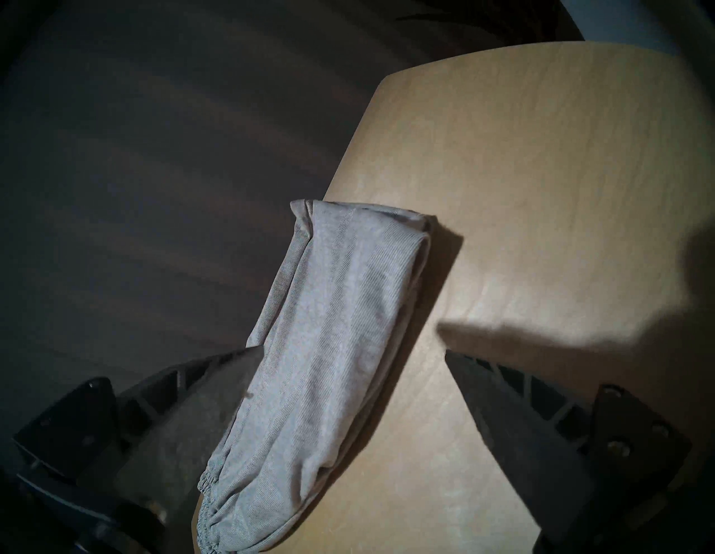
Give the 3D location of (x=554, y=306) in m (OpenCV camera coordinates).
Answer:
(0.095, 0.015, 0.119)

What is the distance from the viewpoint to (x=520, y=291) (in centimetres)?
13.5

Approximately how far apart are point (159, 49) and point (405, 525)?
0.988 metres

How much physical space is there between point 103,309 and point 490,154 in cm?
112.1

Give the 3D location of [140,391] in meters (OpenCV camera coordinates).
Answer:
(-0.056, 0.030, 0.062)

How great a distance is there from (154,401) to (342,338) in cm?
12.7

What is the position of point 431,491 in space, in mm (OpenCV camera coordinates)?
(45, 125, 140)

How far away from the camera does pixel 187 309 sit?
0.896 m

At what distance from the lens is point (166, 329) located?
89.7 centimetres

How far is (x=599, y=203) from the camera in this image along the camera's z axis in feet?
0.364

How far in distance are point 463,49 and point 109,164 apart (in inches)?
46.06

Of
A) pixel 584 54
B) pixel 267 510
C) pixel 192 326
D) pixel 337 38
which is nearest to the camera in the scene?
pixel 584 54

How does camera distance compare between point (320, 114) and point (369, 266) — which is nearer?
point (369, 266)

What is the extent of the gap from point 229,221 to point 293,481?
2.566 ft

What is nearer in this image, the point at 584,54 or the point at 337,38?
the point at 584,54

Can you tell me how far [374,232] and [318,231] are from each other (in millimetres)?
137

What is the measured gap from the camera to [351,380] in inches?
6.70

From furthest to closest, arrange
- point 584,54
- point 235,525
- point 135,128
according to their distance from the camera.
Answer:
1. point 135,128
2. point 235,525
3. point 584,54

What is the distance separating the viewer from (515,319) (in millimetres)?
133

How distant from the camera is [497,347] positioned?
0.450ft

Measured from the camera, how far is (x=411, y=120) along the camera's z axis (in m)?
0.258

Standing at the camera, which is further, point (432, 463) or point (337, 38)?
point (337, 38)

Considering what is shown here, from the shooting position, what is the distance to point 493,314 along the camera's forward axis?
144 mm
